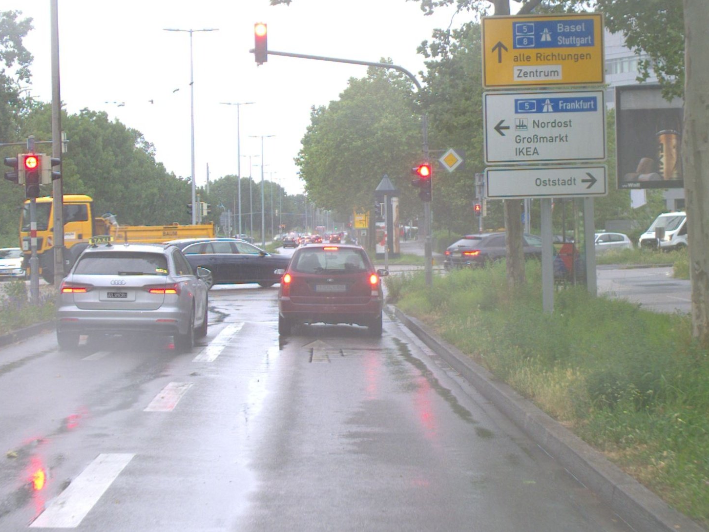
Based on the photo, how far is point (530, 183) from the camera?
26.8 metres

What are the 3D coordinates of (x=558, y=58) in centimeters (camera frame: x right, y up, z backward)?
(326, 329, -2673)

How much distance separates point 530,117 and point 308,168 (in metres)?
3.65

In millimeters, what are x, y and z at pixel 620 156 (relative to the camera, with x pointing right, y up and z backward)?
(4250, 1740, -26742)

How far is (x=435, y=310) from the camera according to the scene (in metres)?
30.2

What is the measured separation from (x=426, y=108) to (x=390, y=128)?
0.65 m

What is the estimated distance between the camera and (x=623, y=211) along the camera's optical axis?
26723 millimetres

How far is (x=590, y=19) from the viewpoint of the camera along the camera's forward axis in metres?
26.7

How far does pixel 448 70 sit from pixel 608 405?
47.5ft

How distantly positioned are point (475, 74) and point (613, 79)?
2.18 m

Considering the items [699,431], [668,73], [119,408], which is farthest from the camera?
[668,73]

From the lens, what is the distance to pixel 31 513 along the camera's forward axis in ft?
30.7

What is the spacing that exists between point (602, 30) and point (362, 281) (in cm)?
552

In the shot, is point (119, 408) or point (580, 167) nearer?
point (119, 408)

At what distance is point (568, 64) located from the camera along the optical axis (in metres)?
26.7

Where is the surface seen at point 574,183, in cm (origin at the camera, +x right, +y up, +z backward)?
(352, 131, -2678)

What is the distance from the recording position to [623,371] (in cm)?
1299

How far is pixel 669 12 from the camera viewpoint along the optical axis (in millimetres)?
26180

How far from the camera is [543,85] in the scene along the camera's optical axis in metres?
26.8

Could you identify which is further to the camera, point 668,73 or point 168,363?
point 668,73

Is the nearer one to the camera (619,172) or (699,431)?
(699,431)

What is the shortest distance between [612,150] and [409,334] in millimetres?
4360

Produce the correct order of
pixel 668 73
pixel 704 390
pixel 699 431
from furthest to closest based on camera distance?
1. pixel 668 73
2. pixel 704 390
3. pixel 699 431
